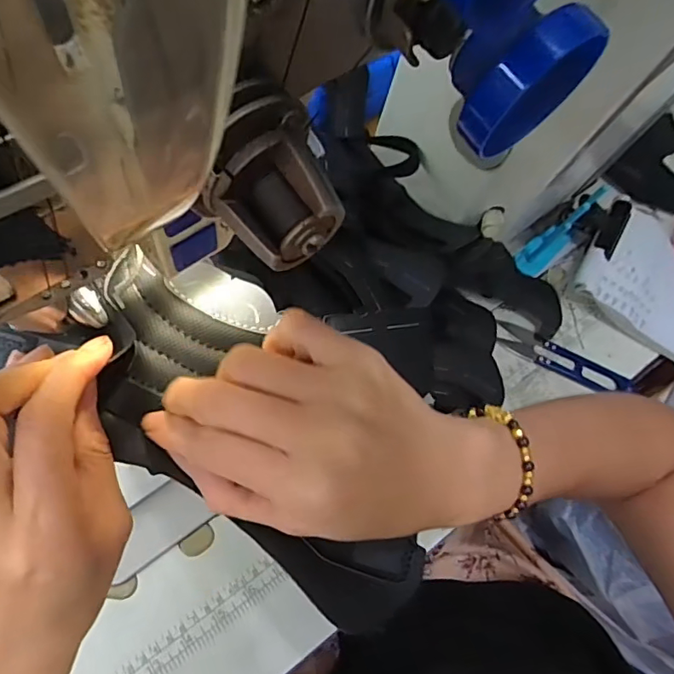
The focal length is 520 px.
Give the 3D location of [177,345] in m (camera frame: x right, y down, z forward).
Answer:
(-0.067, 0.004, 0.217)

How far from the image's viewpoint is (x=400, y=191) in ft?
1.423

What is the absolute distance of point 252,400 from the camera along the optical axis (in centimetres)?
16.8

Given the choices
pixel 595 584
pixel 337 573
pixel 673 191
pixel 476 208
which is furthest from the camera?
pixel 595 584

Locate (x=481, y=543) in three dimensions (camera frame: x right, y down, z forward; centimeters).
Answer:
(15.4, 22.1, 54.8)

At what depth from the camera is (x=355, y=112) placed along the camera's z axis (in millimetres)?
472

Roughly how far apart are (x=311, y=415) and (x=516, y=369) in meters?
0.316

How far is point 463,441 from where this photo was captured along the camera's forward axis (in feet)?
0.697

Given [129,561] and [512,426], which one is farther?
[129,561]

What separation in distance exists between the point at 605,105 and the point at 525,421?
0.174 meters

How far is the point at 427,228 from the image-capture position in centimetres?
40.5

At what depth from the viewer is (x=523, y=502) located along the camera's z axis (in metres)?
0.229

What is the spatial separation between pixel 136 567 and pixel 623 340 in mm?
431

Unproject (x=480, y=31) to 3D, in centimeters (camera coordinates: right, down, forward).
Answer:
(2.3, -4.8, 8.8)

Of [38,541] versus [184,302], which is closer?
[38,541]

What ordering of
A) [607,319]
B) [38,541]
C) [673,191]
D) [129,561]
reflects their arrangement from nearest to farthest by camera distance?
[38,541] → [129,561] → [607,319] → [673,191]

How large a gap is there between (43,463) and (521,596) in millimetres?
508

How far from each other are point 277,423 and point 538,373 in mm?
332

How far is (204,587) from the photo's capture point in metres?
0.343

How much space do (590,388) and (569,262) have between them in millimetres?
123

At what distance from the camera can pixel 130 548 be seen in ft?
1.145

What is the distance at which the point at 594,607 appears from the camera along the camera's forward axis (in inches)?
23.60
